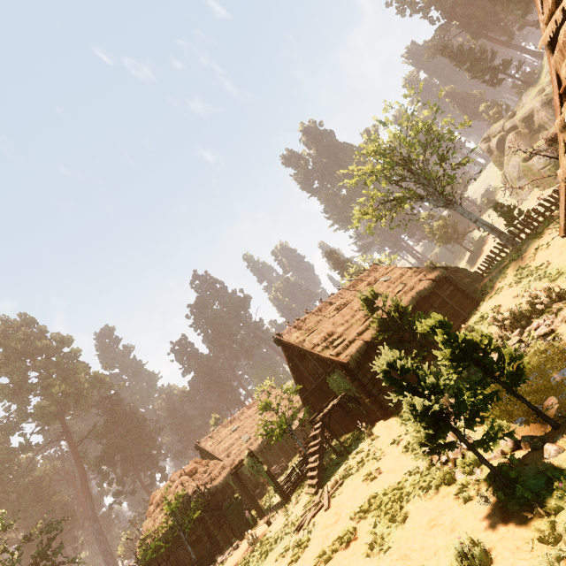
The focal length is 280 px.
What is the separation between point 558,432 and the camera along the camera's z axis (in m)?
6.45

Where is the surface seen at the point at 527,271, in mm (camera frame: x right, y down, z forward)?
(14217, -643, 16453)

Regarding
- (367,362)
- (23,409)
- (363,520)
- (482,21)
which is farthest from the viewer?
(482,21)

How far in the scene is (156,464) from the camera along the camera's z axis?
191 ft

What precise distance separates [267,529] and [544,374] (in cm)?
1528

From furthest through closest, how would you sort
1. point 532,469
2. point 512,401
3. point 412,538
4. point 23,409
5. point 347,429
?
1. point 23,409
2. point 347,429
3. point 512,401
4. point 412,538
5. point 532,469

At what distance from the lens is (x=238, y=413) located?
34.9 metres

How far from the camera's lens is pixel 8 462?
5138 cm

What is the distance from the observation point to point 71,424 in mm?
67625

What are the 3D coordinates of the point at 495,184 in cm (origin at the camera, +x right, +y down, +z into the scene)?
(4970, -2304, 6612)

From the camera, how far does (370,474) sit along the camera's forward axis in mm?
11188

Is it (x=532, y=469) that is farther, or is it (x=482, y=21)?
(x=482, y=21)

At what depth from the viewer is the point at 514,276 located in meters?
17.2

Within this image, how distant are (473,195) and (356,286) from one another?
244 ft

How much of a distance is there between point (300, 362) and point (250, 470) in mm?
15255

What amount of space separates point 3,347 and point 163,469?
3867 centimetres

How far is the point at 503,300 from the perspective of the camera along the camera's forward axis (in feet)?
55.2

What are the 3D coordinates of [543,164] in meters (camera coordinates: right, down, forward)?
(30.37, -13.77, 33.00)

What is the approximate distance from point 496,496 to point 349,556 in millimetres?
4313

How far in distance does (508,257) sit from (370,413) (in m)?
15.0

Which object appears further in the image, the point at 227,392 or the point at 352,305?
the point at 227,392

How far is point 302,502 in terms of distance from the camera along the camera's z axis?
1372 centimetres
